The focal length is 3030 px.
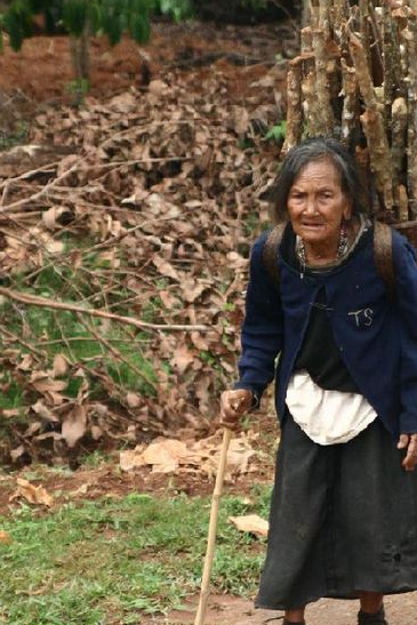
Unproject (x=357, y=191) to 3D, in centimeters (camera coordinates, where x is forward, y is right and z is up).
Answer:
(872, 43, 35)

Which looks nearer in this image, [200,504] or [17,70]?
[200,504]

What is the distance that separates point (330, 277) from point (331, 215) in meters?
0.24

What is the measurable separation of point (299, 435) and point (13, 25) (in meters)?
10.2

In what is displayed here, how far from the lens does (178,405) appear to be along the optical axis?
14.5 metres

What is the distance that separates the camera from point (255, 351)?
9124 millimetres

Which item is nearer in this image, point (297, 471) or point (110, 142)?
point (297, 471)

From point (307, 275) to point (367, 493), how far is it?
65cm

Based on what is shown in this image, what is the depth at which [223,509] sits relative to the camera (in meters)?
12.0

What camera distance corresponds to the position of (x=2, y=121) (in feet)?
64.3

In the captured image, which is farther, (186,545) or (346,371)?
(186,545)

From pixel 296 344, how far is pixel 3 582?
203cm

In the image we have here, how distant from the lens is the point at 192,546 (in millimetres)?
11256

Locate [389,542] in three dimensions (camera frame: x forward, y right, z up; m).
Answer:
(8.78, 0.52, -0.67)

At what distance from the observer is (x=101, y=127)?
61.1 ft

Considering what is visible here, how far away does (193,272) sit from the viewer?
54.0 ft

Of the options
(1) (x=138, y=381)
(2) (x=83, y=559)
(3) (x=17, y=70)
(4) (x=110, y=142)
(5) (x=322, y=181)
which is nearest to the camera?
(5) (x=322, y=181)

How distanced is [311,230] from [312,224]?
0.02 meters

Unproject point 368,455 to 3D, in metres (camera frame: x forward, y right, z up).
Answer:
(8.78, 0.46, -0.41)

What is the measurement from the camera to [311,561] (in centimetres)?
891

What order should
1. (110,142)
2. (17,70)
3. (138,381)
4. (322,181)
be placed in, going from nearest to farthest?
(322,181)
(138,381)
(110,142)
(17,70)

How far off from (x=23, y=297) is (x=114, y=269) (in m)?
1.37

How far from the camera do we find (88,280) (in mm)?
15865
